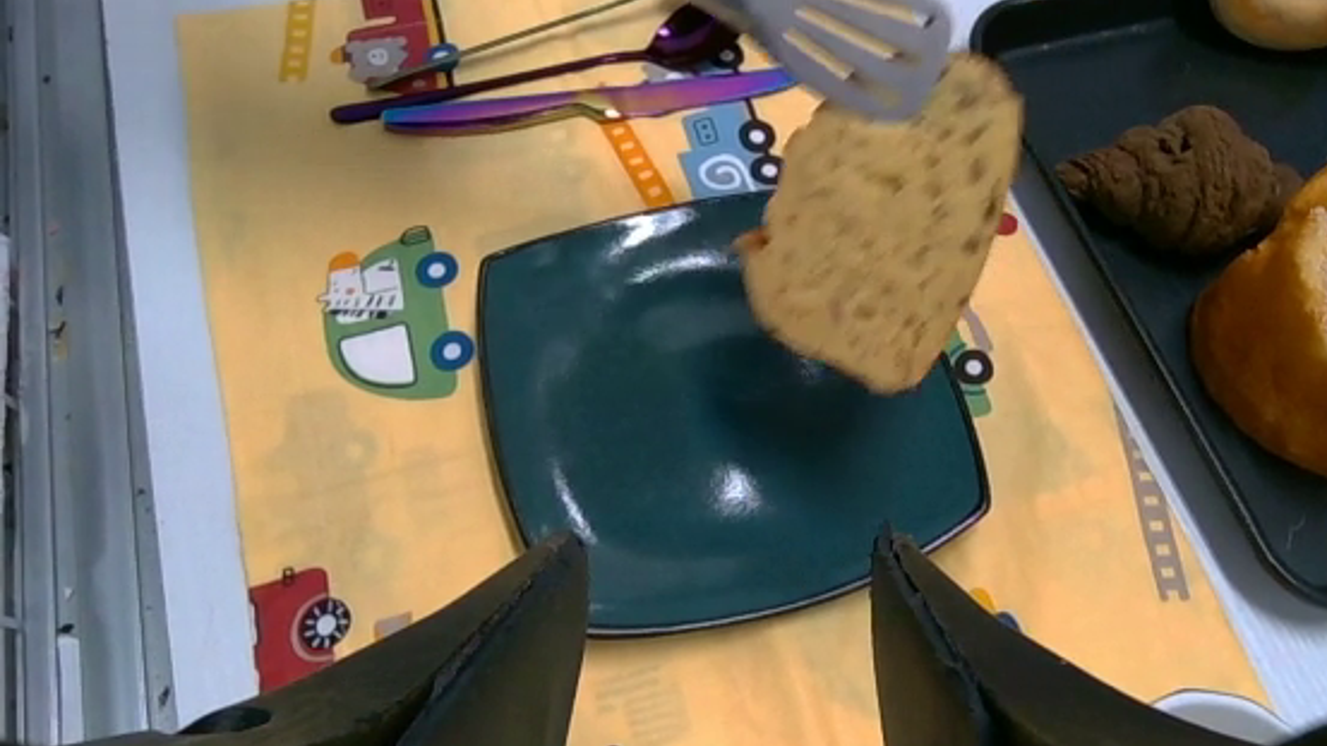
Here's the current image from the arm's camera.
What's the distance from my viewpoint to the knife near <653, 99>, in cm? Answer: 46.5 centimetres.
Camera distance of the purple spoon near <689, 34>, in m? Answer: Roughly 0.469 metres from the viewpoint.
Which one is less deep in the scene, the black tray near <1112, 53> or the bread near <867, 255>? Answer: the bread
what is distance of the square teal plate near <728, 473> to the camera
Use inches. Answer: The camera is 14.4 inches from the square teal plate near <728, 473>.
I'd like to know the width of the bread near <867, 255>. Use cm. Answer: Maybe 7.6 centimetres.
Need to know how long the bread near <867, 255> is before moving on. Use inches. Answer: I'd put the bread near <867, 255> at 4.5 inches.
